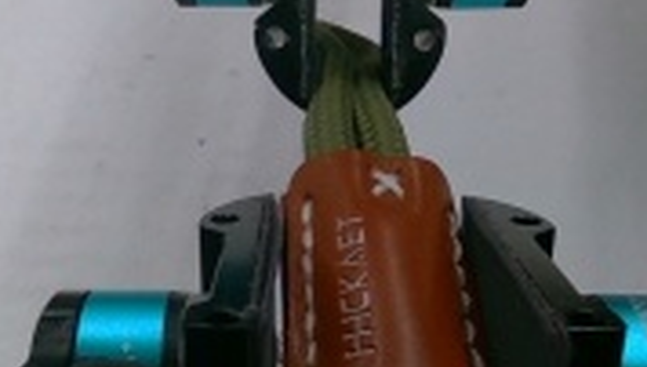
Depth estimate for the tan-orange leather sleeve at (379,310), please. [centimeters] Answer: It's about 8.6 centimeters away.
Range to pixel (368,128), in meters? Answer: Estimated at 0.111 meters.
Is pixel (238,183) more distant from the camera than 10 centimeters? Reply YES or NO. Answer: YES
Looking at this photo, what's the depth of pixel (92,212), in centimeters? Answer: Close to 25.9 centimeters.
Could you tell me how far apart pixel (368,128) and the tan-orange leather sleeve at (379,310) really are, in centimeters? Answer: Around 3.3 centimeters, point to point.
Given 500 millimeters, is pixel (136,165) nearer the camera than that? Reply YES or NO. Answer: YES
